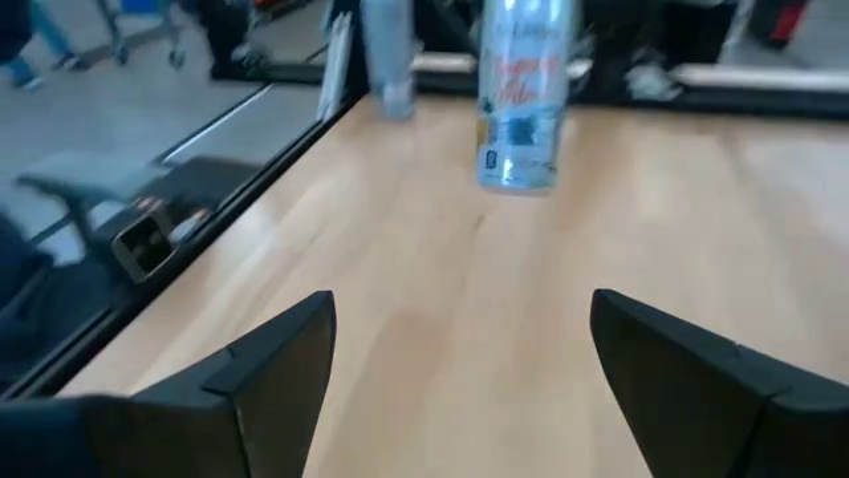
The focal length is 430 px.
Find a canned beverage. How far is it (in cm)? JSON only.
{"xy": [523, 81], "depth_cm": 26.6}
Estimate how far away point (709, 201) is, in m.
0.408
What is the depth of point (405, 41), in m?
0.525
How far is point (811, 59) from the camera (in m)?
2.903
